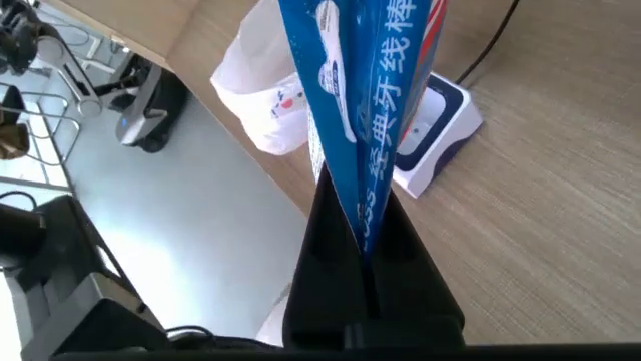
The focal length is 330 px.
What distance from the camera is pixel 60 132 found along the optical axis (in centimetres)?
286.9

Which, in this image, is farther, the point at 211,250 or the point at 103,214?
the point at 103,214

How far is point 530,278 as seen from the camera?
27.8 centimetres

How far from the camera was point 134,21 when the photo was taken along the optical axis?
637 mm

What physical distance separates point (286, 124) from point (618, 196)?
0.322 m

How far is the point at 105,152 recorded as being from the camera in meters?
2.372

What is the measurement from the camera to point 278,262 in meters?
1.380

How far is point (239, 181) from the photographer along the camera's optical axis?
63.15 inches

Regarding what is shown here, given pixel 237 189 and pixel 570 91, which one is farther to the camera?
pixel 237 189

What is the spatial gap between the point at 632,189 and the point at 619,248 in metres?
0.048

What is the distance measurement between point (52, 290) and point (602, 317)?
2.055ft

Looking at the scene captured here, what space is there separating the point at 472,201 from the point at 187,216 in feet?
5.477

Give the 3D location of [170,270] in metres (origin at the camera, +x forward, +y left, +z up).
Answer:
(1.713, 0.782, -0.475)

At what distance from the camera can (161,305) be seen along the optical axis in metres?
1.684

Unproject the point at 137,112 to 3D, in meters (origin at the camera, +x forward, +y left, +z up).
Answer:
(1.757, 0.982, 0.363)

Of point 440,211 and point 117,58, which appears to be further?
point 117,58

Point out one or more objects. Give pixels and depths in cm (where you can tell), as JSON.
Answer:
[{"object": "blue pouch", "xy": [366, 110]}, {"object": "scanner", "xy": [432, 135], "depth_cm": 30.3}]

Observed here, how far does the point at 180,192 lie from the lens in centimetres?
181.6
